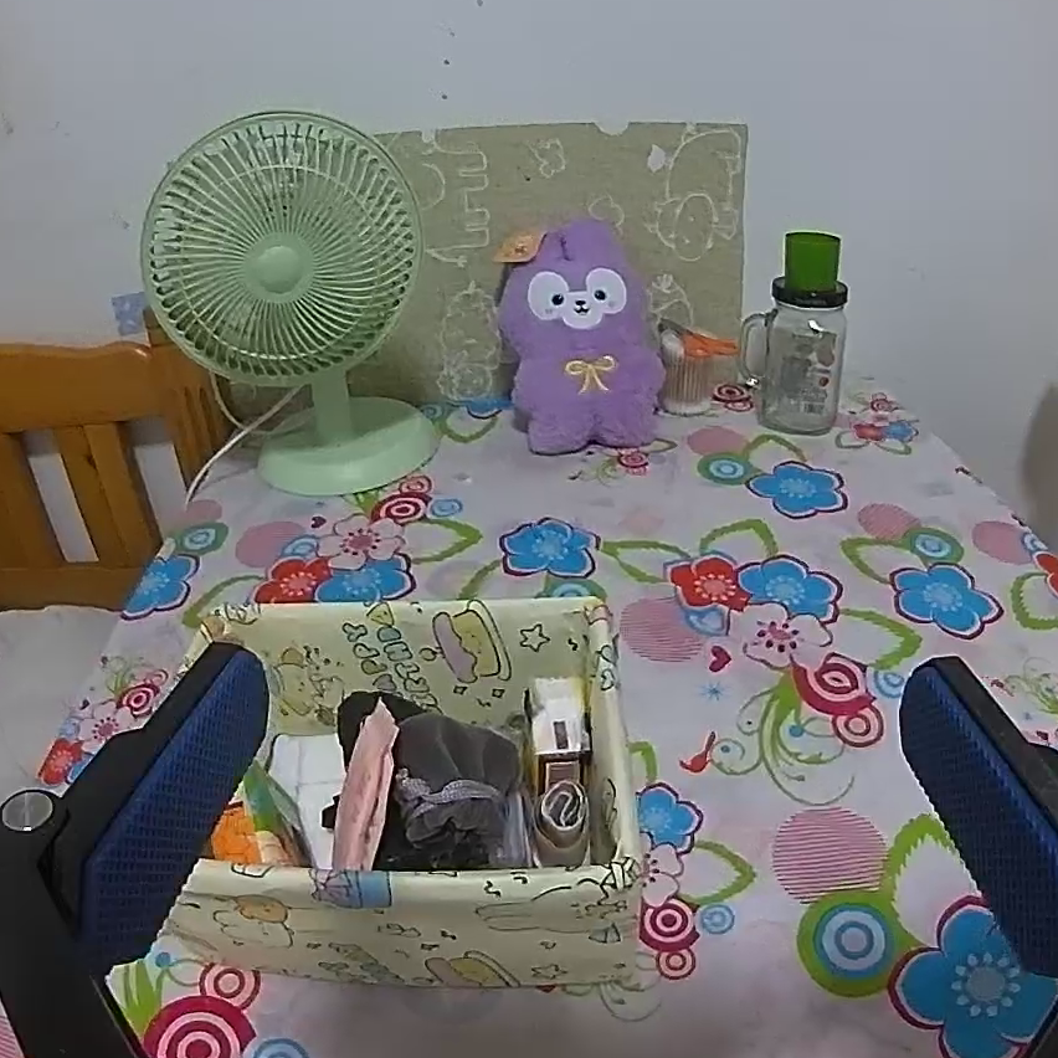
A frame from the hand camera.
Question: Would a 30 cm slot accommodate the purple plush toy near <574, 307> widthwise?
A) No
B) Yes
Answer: B

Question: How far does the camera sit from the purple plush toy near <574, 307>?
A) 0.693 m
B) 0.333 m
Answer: A

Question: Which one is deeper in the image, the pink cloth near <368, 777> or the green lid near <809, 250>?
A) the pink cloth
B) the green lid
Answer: B

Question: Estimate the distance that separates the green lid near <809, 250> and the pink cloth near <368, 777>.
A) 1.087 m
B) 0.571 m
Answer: B

